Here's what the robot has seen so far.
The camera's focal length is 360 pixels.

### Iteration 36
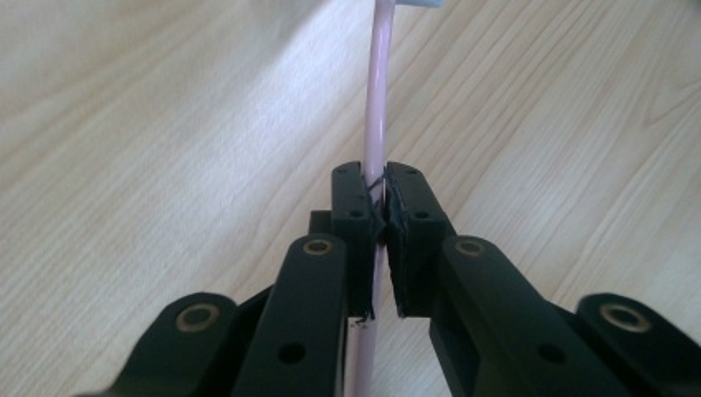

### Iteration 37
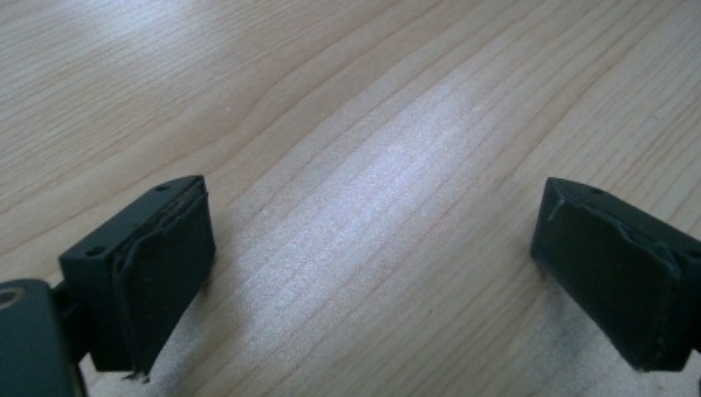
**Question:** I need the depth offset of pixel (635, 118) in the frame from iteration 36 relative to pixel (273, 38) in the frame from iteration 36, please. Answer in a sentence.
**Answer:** Taking pixel (273, 38) in the frame from iteration 36 as the reference, pixel (635, 118) in the frame from iteration 36 is farther away by 2.7 cm.

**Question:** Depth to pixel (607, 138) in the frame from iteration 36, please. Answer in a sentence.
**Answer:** Pixel (607, 138) in the frame from iteration 36 is at a depth of 19.3 cm.

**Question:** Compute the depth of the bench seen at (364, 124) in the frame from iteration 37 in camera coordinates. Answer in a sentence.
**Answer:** The distance between the lens and the bench seen at (364, 124) in the frame from iteration 37 is 11.8 cm.

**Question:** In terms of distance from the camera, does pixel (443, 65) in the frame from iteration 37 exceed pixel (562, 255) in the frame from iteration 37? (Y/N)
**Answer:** Y

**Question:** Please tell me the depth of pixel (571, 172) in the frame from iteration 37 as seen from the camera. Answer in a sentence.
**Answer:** Pixel (571, 172) in the frame from iteration 37 lies at roughly 11.3 cm from the camera.

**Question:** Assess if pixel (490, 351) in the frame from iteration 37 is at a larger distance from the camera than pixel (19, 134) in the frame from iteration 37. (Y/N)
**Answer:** N

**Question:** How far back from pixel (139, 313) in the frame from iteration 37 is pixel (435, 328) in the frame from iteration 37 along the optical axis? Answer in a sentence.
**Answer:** How much farther pixel (435, 328) in the frame from iteration 37 is than pixel (139, 313) in the frame from iteration 37 from the camera: 3.1 cm.

